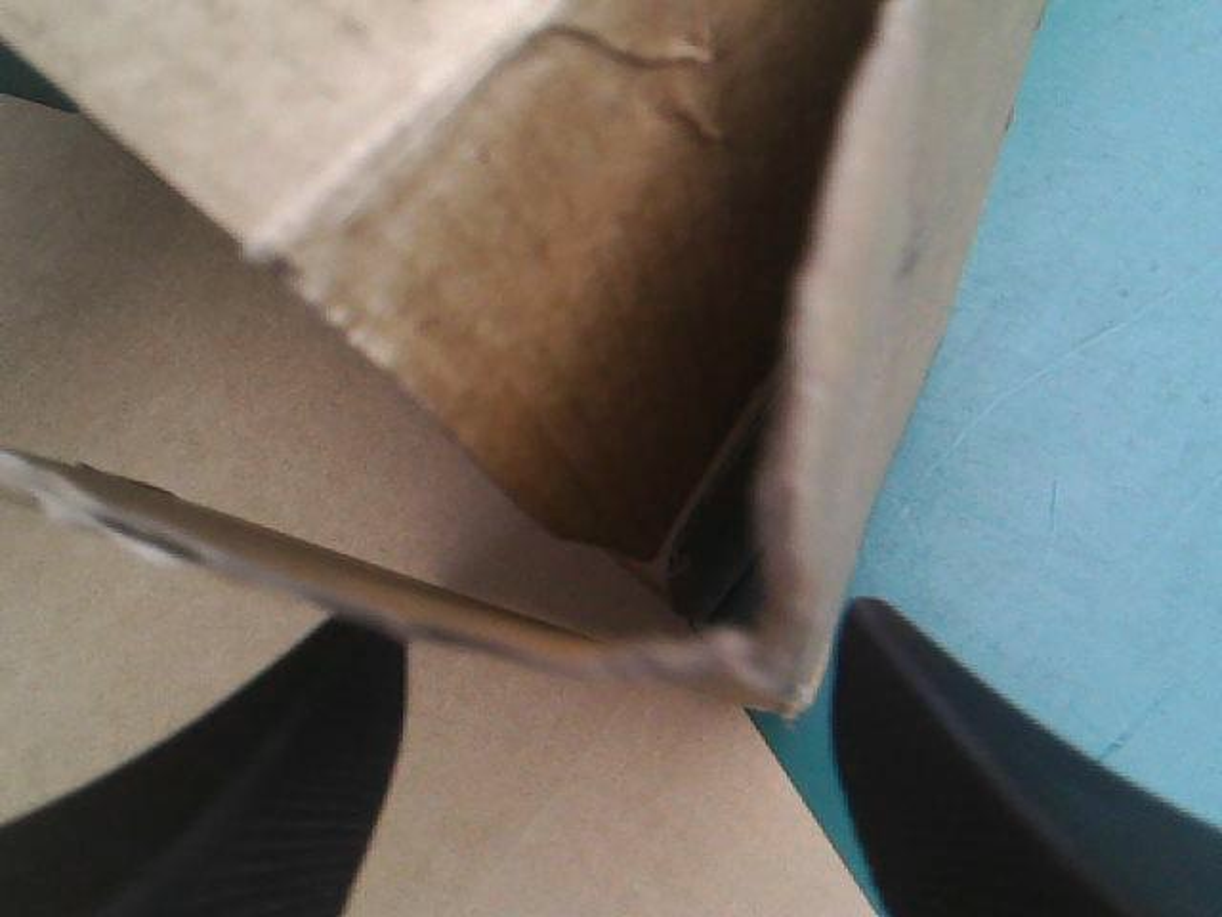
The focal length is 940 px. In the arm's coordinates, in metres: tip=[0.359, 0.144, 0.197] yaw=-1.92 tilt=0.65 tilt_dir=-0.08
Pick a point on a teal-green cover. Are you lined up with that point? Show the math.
Teal-green cover: at (1070, 383)
Where the gripper would land, going straight down: (698, 667)
Offset right in the picture ≈ 0.090 m
Offset up in the picture ≈ 0.070 m
Picture right, in the arm's axes = (cos(yaw), sin(yaw)) = (cos(-1.92), sin(-1.92)) = (-0.342, -0.940)
Picture up, in the arm's axes = (-sin(yaw), cos(yaw)) = (0.940, -0.342)
Move = offset right × picture right + offset up × picture up = 0.090 × (-0.342, -0.940) + 0.070 × (0.940, -0.342) = (0.035, -0.109) m
Goal = tip + move = (0.359, 0.144) + (0.035, -0.109) = (0.394, 0.035) m
Distance to move = √(0.035² + (-0.109)²) = 0.114 m
Lined up (within 0.02 m)? 0.114 ≥ 0.02, so no
